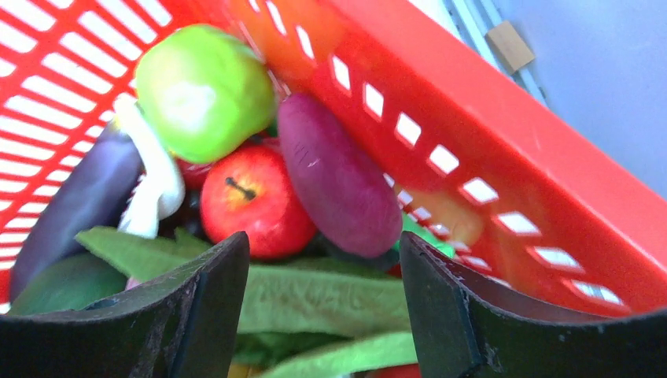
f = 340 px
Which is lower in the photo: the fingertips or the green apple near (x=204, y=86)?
the fingertips
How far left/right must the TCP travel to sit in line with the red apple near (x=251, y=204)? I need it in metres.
0.044 left
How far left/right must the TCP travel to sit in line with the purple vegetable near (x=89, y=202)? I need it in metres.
0.162 left
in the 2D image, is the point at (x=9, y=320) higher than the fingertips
no
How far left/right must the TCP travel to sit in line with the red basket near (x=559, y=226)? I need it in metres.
0.065 right
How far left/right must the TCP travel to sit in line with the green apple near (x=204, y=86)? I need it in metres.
0.063 left
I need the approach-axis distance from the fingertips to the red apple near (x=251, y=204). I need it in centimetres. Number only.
4.3
